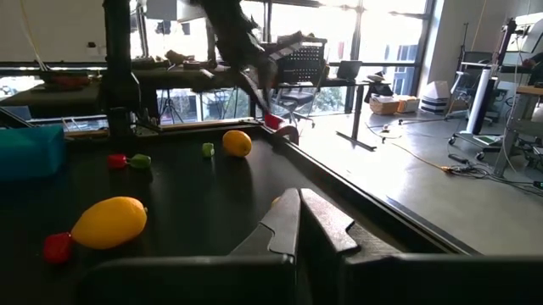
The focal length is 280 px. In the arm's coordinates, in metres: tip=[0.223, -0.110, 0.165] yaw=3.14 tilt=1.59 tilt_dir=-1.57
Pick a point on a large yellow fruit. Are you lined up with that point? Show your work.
Large yellow fruit: pixel (110, 224)
Spot straight below the gripper: below the image
Error right in the image ≈ -0.195 m
Error up in the image ≈ 0.172 m
Image right, in the arm's axes = (cos(yaw), sin(yaw)) = (cos(3.14), sin(3.14)) = (-1.000, 0.002)
Image up, in the arm's axes = (-sin(yaw), cos(yaw)) = (-0.002, -1.000)
Move = error right * image right + error up * image up = -0.195 * (-1.000, 0.002) + 0.172 * (-0.002, -1.000) = (0.195, -0.172) m
Goal = tip + move = (0.223, -0.110) + (0.195, -0.172) = (0.418, -0.282) m
Distance to move = sqrt(0.195^2 + (-0.172)^2) = 0.260 m
Lined up (within 0.02 m)? 0.260 >= 0.02, so no
